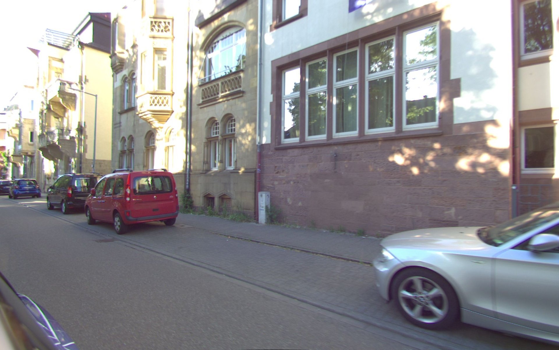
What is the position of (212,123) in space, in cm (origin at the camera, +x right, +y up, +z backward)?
(-264, 205, -1214)

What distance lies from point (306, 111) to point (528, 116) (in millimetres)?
5427

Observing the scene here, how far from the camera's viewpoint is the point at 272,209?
936 cm

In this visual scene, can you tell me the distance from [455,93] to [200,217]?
9.10 m

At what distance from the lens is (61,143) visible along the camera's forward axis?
73.8 ft

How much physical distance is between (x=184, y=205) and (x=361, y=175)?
306 inches

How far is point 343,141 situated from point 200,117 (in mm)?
6921

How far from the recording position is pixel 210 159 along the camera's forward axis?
12.2 meters

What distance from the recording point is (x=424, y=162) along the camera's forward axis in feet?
21.4

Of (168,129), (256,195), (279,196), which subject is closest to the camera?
(279,196)

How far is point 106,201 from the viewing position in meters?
8.88

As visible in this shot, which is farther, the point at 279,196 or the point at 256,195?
the point at 256,195

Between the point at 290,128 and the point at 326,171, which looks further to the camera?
the point at 290,128

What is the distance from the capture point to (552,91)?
21.0 feet

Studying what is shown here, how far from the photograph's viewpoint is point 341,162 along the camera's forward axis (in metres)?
7.90

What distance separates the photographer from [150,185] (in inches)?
338

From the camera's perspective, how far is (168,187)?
29.7 feet

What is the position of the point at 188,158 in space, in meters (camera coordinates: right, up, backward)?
(-3.80, 0.66, -12.76)

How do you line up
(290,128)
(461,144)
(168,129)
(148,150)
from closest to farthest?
(461,144)
(290,128)
(168,129)
(148,150)

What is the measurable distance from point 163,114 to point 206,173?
12.6ft

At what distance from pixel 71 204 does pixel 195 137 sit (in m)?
6.17

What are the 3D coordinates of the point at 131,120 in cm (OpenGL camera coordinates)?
(-812, 292, -1639)

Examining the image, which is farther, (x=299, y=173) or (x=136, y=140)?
(x=136, y=140)
